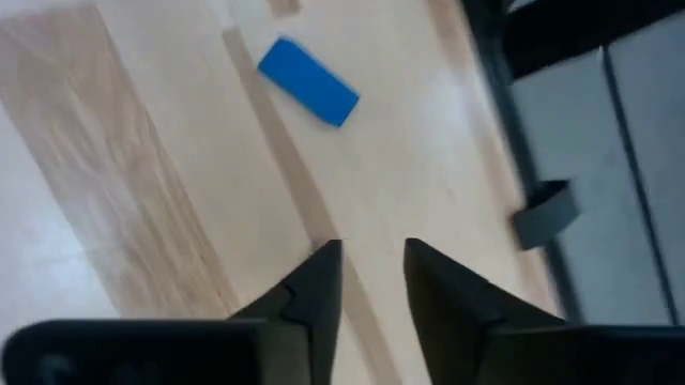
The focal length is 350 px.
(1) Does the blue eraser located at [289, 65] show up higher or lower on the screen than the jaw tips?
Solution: Higher.
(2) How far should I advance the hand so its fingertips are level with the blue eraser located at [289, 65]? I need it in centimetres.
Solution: 9.0 centimetres.
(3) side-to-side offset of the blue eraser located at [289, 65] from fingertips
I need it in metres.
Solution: 0.038 metres left.
